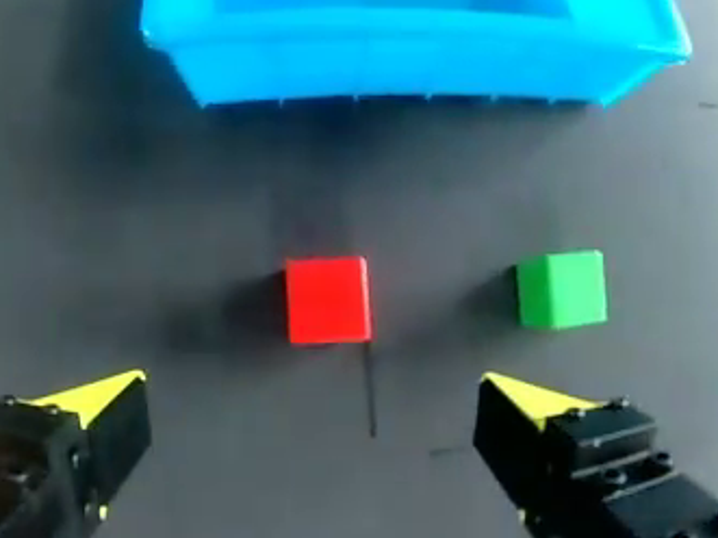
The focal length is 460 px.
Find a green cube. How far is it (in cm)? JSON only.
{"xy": [562, 289], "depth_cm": 16.2}
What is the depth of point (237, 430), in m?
0.179
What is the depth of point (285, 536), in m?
0.169
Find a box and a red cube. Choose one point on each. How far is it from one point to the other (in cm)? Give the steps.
Box: pixel (400, 66), depth ≈ 17.6 cm
Red cube: pixel (330, 302), depth ≈ 16.4 cm
Gap across the image ≈ 9.6 cm
Depth gap = 17.6 - 16.4 = 1.2 cm
Straight-line distance = √(gap across the image² + depth gap²) = √(9.6² + 1.2²) = 9.7 cm
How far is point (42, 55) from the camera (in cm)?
21.9
